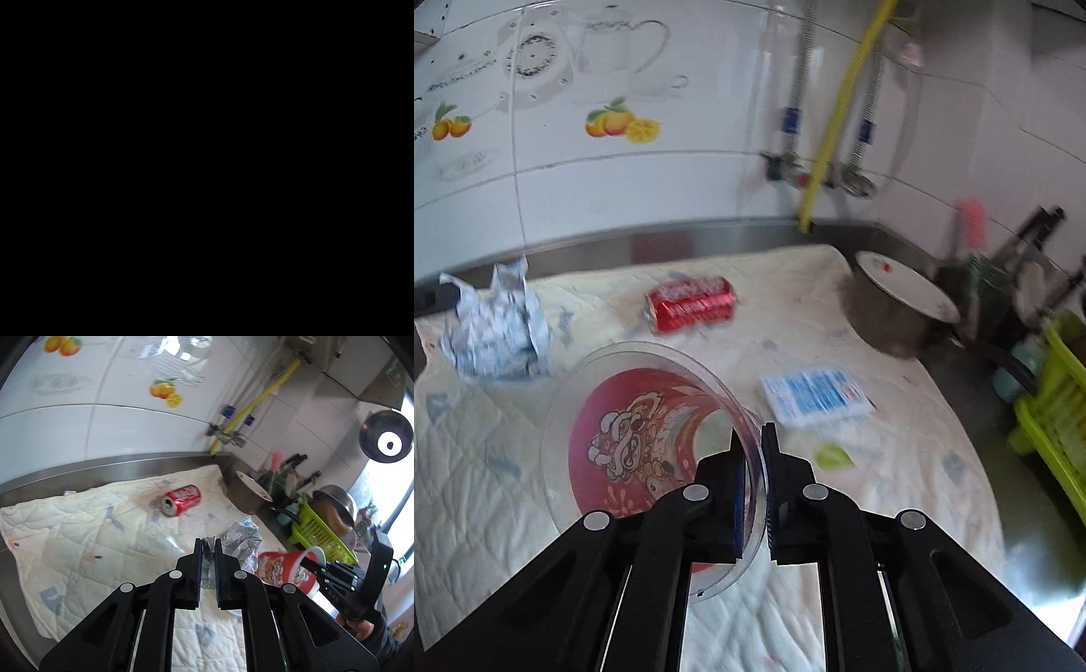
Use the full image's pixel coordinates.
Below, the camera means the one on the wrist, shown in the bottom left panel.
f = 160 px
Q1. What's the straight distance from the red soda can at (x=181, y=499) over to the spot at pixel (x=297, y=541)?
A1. 55.9 cm

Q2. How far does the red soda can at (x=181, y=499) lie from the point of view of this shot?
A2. 37.5 cm

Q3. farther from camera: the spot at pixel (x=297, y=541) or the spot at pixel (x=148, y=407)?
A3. The spot at pixel (x=297, y=541)

